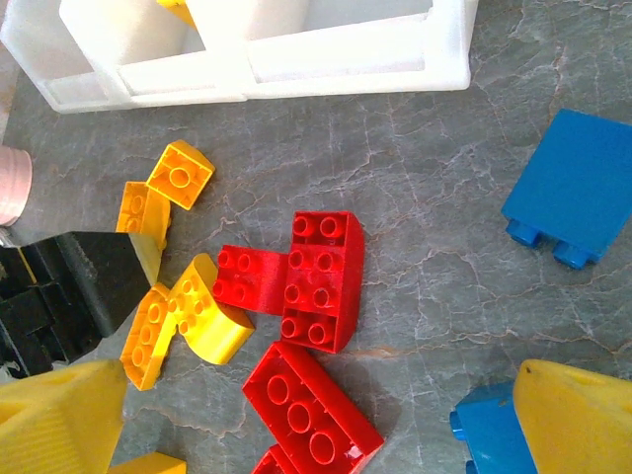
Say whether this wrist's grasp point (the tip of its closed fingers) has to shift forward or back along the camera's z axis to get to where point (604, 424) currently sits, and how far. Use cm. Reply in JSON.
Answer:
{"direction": "back", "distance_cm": 2.8}

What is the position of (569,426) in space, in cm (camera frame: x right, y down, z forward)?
(4.9, 3.8, 7.5)

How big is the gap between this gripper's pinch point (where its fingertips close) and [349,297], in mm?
85

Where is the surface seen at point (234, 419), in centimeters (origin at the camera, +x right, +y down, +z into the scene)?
(-4.9, 10.6, 21.9)

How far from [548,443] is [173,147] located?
0.769 ft

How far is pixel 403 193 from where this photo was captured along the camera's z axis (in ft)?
0.602

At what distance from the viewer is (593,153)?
11.7cm

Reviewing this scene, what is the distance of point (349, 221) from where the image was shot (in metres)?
0.175

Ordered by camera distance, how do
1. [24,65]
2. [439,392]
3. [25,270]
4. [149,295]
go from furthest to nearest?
[24,65] > [149,295] > [25,270] > [439,392]

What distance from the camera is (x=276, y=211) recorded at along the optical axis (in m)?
0.225

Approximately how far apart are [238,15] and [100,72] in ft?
0.441

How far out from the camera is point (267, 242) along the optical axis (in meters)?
0.225

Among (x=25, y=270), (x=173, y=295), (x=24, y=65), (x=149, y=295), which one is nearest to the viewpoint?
(x=25, y=270)

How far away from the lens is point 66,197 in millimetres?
375

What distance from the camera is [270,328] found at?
0.215 metres

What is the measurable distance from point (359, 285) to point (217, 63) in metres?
0.137

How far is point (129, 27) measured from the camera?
26.3 centimetres

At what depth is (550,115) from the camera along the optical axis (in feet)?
0.505

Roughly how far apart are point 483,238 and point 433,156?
0.045 metres

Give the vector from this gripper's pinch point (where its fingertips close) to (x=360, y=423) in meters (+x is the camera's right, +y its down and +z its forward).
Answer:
(0.017, 0.047, 0.073)

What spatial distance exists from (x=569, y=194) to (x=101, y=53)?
0.279m

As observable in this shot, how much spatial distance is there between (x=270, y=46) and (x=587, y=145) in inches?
5.48

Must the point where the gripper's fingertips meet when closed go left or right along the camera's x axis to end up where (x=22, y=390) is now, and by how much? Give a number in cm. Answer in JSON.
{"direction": "left", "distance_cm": 5.8}

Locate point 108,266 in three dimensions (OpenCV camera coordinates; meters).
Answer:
(-0.116, 0.018, 0.210)

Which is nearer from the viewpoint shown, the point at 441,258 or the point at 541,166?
the point at 541,166

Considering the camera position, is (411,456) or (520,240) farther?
(411,456)

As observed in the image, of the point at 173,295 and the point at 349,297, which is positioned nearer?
the point at 349,297
